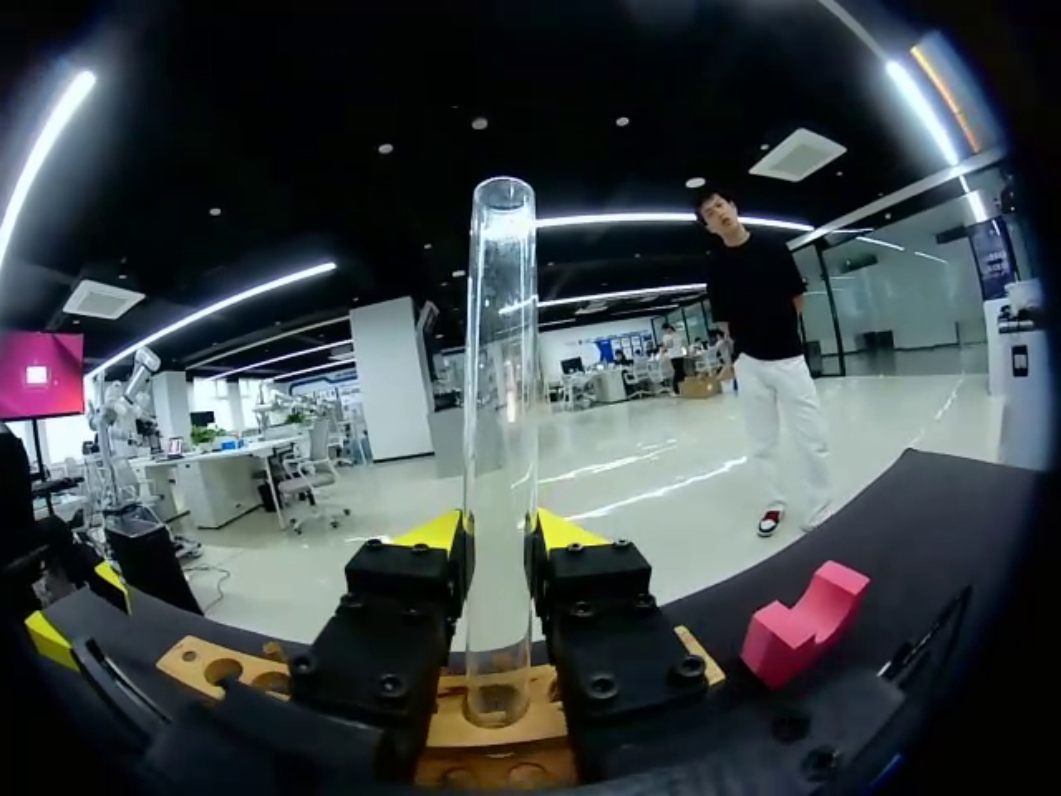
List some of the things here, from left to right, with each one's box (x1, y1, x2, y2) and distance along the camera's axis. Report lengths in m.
white office chair: [277, 420, 350, 534]; 2.745 m
white office chair: [564, 373, 595, 411]; 5.502 m
white desk: [590, 368, 627, 403]; 5.480 m
white office chair: [648, 358, 675, 396]; 5.382 m
cardboard box: [680, 366, 733, 398]; 5.125 m
white office chair: [691, 352, 715, 376]; 5.281 m

